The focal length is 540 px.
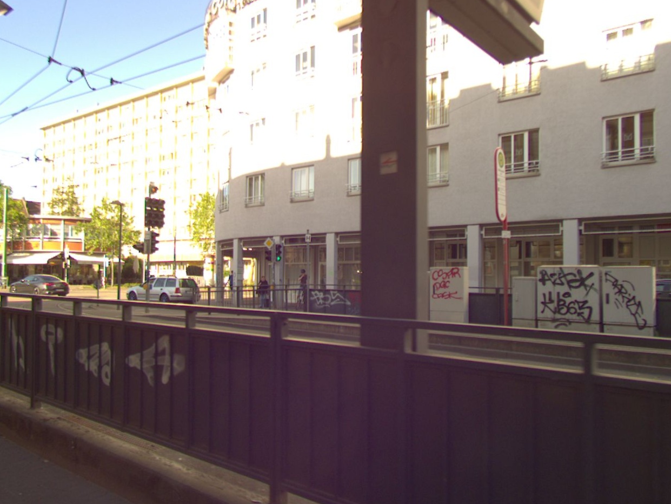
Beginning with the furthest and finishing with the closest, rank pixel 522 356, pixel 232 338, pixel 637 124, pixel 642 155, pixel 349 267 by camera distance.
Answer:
pixel 349 267, pixel 642 155, pixel 637 124, pixel 232 338, pixel 522 356

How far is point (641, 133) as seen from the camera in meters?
21.1

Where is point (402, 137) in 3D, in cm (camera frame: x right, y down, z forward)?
(28, -48, 238)

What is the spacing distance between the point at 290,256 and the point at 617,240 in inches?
632

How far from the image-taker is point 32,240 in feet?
201

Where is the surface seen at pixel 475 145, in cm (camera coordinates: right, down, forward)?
(512, -381, 2048)

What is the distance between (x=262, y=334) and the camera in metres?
13.9

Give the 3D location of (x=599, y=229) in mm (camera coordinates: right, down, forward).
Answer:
(9654, -803, 20711)

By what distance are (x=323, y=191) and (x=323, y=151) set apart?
182cm

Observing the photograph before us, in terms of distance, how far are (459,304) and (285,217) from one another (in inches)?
574

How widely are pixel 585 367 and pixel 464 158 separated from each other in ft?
41.3

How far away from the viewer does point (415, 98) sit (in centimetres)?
235

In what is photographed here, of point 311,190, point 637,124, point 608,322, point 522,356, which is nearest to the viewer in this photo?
point 522,356

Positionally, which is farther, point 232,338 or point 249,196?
point 249,196

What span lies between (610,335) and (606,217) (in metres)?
7.84

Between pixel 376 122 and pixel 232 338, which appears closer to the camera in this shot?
pixel 376 122

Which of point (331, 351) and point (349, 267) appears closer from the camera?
point (331, 351)

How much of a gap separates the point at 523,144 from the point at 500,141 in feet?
2.79

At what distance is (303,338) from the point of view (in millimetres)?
13040

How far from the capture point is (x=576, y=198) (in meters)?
18.4

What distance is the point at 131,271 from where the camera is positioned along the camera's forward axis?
7477cm

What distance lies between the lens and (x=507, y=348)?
1029 centimetres

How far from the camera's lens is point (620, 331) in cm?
1064
